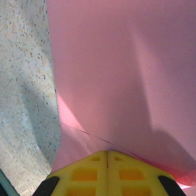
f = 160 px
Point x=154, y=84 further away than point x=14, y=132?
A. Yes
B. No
B

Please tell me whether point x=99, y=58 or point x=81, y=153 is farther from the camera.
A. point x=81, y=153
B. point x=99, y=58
A

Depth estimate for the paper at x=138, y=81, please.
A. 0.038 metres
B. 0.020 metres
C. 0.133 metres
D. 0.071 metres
D

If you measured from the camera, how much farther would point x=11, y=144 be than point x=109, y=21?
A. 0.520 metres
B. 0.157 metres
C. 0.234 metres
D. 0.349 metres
B

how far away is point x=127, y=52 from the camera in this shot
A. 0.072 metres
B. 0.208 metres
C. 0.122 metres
A

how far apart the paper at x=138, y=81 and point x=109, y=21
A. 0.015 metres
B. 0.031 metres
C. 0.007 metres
B

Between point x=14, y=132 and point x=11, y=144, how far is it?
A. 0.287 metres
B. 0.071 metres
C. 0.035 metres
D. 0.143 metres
C

